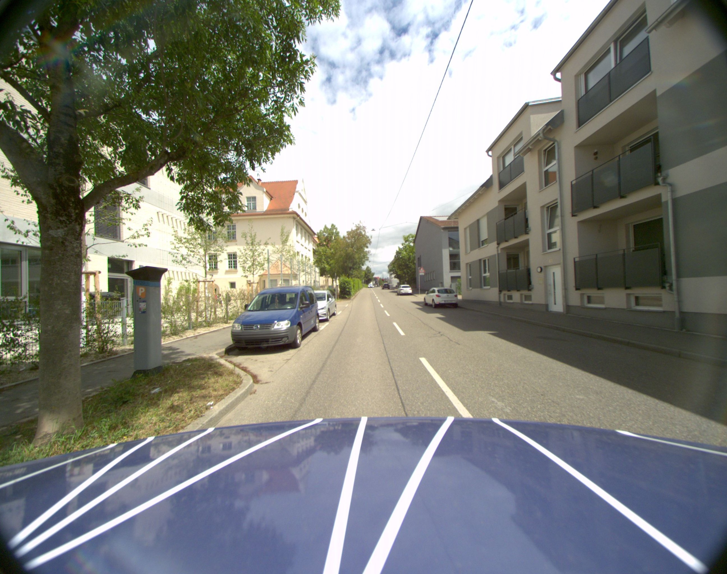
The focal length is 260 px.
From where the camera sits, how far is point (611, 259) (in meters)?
9.65

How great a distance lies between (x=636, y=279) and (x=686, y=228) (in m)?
1.66

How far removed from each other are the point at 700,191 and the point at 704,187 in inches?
3.5

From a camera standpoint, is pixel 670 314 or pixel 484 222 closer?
pixel 670 314

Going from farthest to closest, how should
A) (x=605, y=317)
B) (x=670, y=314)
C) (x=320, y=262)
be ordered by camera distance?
(x=320, y=262) → (x=605, y=317) → (x=670, y=314)

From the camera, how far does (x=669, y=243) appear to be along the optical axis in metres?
6.80

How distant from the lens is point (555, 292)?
1132 cm

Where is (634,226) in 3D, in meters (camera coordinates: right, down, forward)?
(9.64, -2.29, 9.14)

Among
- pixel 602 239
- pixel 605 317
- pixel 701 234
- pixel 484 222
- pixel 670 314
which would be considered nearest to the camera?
pixel 701 234

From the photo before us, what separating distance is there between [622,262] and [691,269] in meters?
1.57

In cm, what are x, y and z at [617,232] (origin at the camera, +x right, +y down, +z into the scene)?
(955, -217, 966)

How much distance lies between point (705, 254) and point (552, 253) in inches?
214

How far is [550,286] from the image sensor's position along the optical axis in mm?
11531

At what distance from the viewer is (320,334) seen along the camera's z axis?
32.4ft

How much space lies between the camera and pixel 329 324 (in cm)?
1227

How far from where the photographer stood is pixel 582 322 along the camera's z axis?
9342 millimetres

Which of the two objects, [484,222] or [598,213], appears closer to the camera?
[598,213]

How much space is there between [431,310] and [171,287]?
1716 centimetres

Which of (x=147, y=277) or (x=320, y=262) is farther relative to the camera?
(x=320, y=262)

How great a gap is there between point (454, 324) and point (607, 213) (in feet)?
20.9

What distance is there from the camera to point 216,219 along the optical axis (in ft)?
13.4

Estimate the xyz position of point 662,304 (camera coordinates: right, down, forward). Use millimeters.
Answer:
(8113, 398, 6959)

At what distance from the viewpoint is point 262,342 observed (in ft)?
20.0
